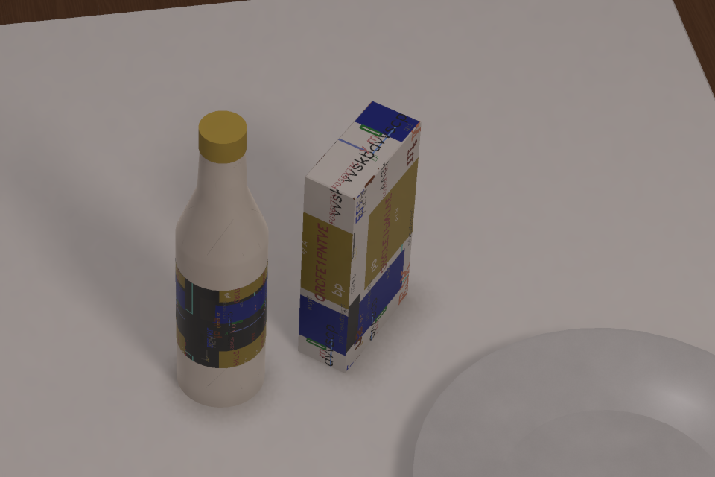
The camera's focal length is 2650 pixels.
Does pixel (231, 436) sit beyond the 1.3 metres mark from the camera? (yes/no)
Yes.
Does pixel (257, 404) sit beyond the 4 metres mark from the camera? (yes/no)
No.
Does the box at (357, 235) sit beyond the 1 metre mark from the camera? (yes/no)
Yes.
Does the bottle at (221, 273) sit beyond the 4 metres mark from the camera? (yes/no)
No.
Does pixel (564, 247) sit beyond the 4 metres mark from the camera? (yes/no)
No.
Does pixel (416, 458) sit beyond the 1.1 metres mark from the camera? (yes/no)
Yes.
